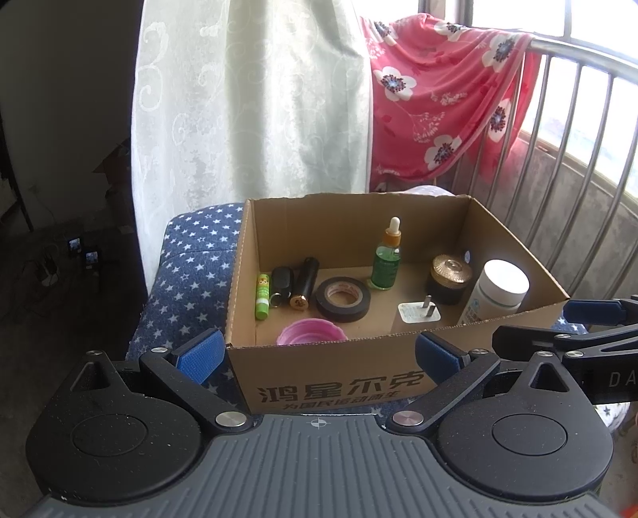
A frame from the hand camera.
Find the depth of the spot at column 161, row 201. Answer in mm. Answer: The estimated depth of the spot at column 161, row 201 from the camera is 441 millimeters.
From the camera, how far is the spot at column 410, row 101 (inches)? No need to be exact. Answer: From the lens, the spot at column 410, row 101 is about 49 inches away.
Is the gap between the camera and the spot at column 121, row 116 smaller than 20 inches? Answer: No.
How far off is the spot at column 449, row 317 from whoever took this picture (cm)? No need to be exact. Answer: Along the camera's viewing axis, the spot at column 449, row 317 is 34 centimeters out.
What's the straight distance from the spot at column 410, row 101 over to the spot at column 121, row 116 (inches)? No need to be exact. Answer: The spot at column 121, row 116 lies at a distance from the spot at column 410, row 101 of about 59 inches.
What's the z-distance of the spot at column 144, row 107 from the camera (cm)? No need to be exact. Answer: The spot at column 144, row 107 lies at roughly 33 centimeters from the camera.
